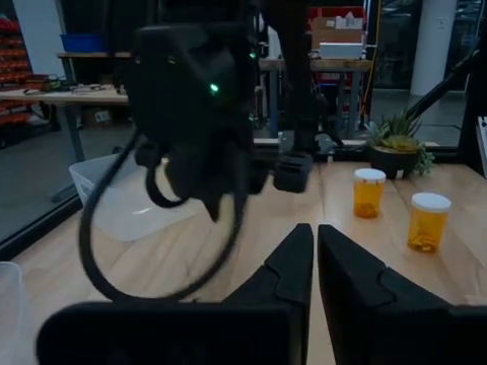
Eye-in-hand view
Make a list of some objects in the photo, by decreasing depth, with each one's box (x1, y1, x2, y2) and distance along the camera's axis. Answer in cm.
1. blue plastic bin: [61, 33, 107, 53], 470.4 cm
2. cardboard box: [82, 107, 113, 129], 466.5 cm
3. cardboard box: [311, 16, 363, 50], 301.5 cm
4. white box: [319, 43, 363, 60], 241.9 cm
5. potted succulent plant: [367, 113, 433, 178], 62.9 cm
6. orange pill bottle: [353, 168, 387, 218], 48.3 cm
7. clear plastic bin: [69, 155, 205, 241], 42.6 cm

